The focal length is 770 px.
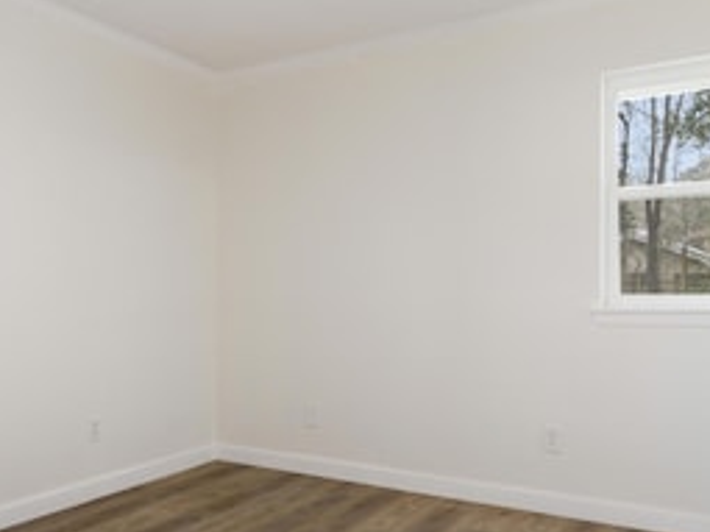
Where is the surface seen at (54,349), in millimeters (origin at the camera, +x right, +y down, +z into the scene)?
(-1477, 411, 3567)

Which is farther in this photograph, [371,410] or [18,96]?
[371,410]

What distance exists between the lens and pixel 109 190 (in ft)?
13.2

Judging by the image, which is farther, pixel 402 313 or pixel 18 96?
pixel 402 313

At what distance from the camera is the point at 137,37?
13.6 ft

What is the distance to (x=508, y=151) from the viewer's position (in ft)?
14.0

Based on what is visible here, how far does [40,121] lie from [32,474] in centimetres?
172

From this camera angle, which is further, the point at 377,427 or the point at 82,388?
the point at 377,427

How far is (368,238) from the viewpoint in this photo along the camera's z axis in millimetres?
4554

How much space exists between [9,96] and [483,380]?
2.77 metres

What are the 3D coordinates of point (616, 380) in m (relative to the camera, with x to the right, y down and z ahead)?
(1.15, 0.55, 4.04)

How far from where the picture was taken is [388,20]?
422 centimetres

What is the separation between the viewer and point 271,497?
4048mm

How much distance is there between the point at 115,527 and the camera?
3.35 metres

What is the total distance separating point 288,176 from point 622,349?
200 centimetres

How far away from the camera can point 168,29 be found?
407 centimetres

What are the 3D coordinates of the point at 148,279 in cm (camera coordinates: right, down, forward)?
(-118, 8, 429)

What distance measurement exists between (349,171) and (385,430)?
1483 mm

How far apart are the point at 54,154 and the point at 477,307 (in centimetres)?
231

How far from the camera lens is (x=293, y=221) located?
15.6ft

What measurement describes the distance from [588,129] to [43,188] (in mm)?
2623
